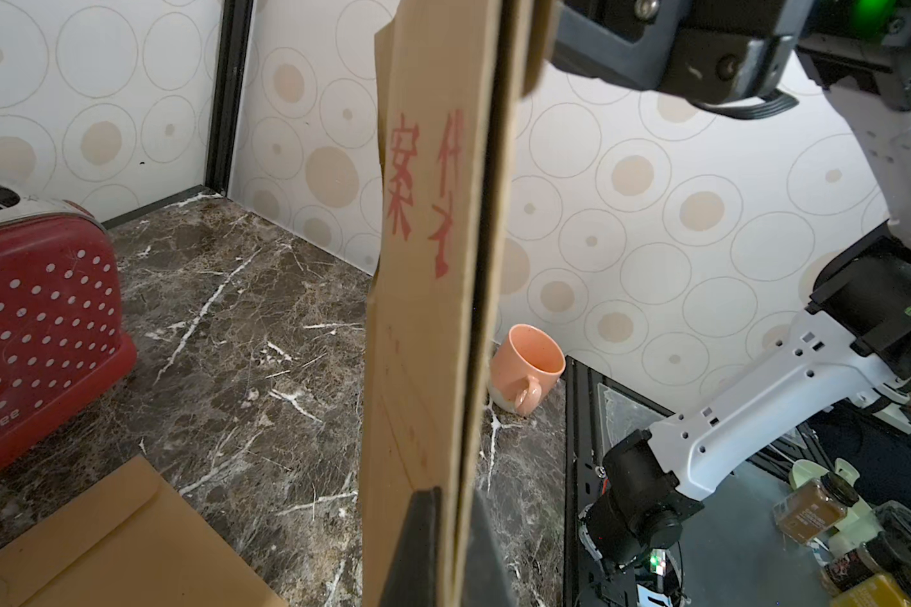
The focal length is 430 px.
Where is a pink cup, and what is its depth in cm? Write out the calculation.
Position in the image: (515, 367)
Edges: (502, 407), (545, 334)
Size in the image = √((545 − 502)² + (407 − 334)²) = 85 px
Physical size ≈ 11.8 cm
Distance = focal length × physical size ÷ size in the image = 430 × 11.8 ÷ 85 = 59.7 cm
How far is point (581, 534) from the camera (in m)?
0.498
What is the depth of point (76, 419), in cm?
40.3
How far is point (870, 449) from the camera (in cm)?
109.3
